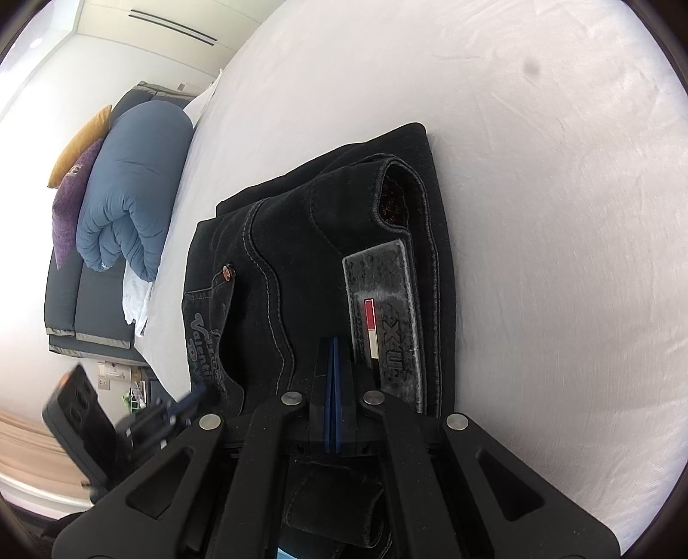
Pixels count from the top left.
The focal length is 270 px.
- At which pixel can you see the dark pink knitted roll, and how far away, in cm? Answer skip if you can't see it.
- skip
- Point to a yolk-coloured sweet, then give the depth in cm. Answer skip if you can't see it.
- skip
